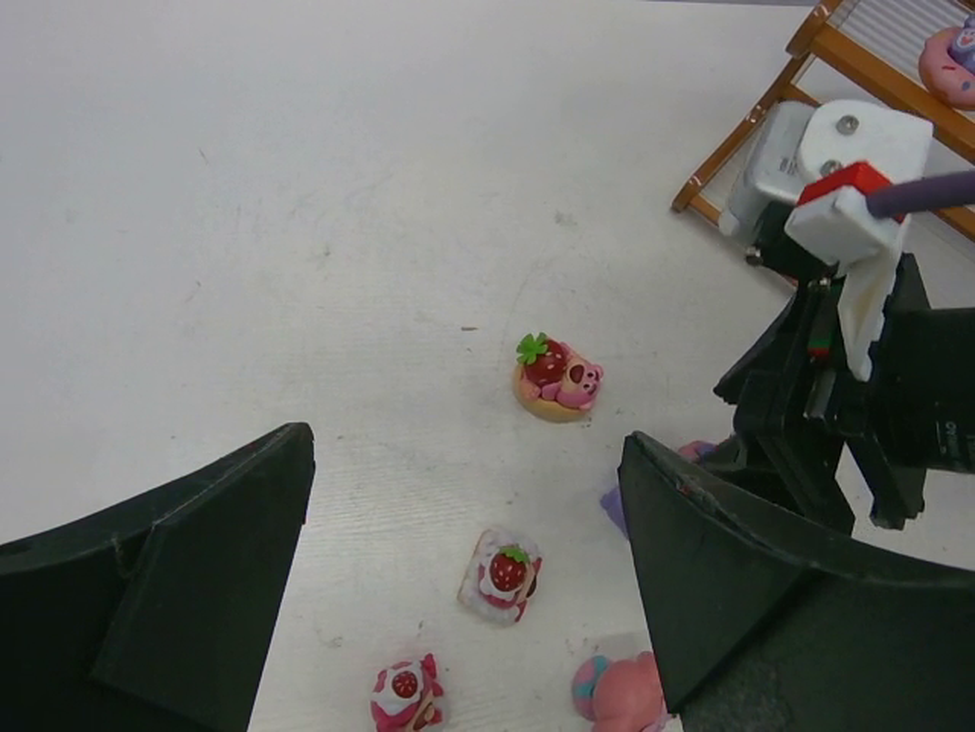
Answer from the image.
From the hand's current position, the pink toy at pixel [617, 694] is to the right.
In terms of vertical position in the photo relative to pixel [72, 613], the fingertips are further up.
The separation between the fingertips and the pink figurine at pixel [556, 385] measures 265 mm.
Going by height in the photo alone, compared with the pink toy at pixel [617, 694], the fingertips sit higher.
